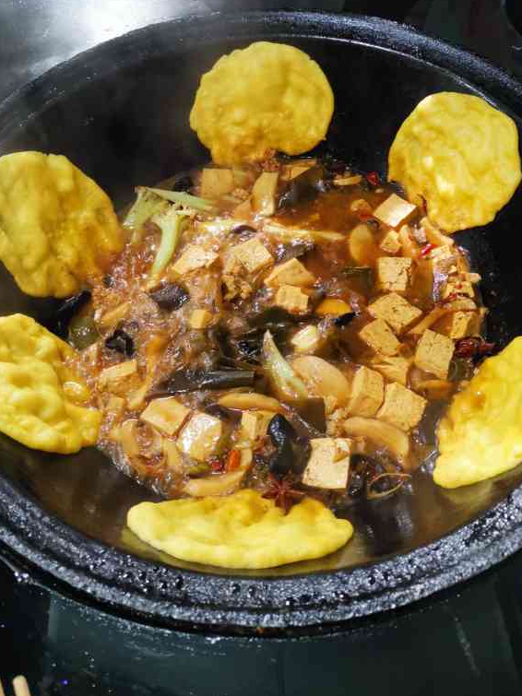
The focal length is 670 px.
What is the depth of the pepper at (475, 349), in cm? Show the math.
Opposite edges: (455, 346), (494, 350)
Physical size ≈ 2.6 cm
Size in pixels = sqrt((494 - 455)^2 + (350 - 346)^2) = 39 px
Depth = focal length * physical size / size in pixels = 670 * 2.6 / 39 = 44.7 cm
